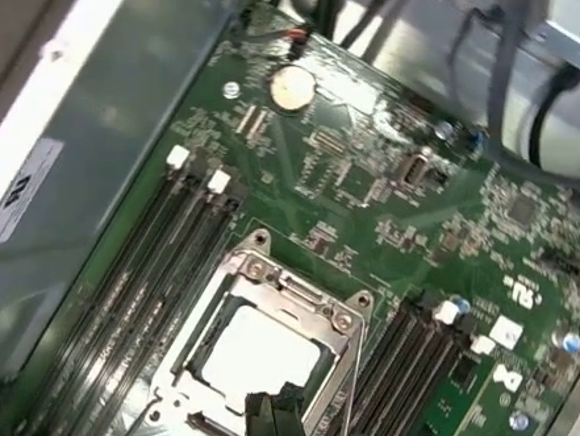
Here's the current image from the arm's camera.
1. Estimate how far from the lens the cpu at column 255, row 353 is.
234 millimeters
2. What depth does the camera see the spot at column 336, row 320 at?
240 millimeters
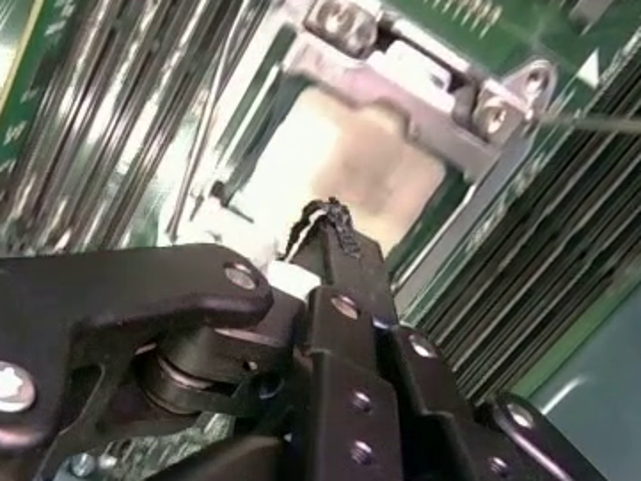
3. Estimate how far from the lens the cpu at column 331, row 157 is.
184 millimeters
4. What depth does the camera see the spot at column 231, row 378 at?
114 millimeters
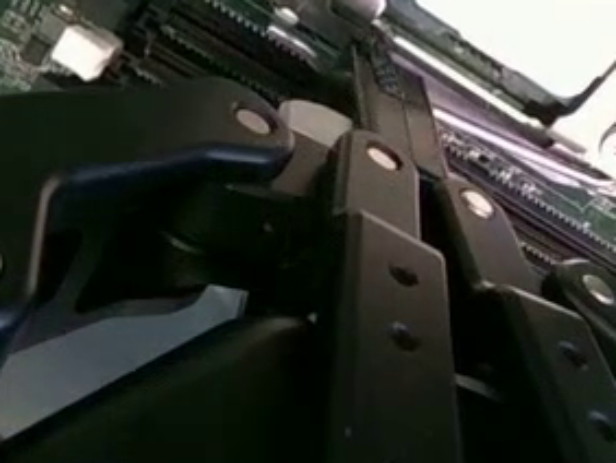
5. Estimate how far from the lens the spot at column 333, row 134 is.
135 millimeters
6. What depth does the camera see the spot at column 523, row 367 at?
93 millimeters
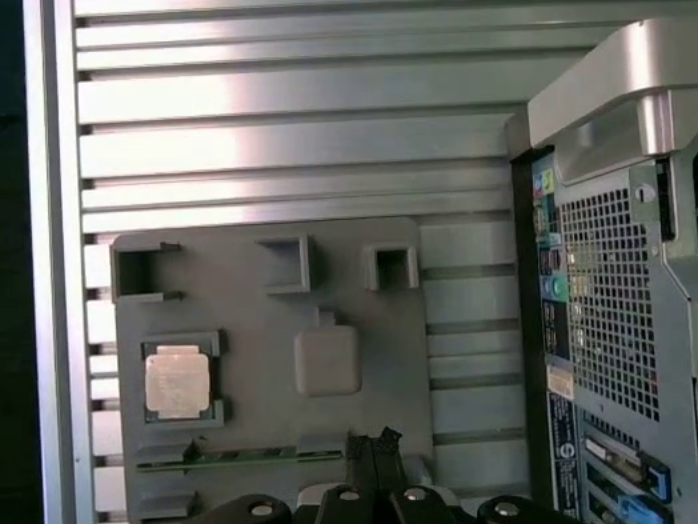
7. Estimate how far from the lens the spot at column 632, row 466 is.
273 millimeters
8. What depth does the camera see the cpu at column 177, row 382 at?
354 millimeters
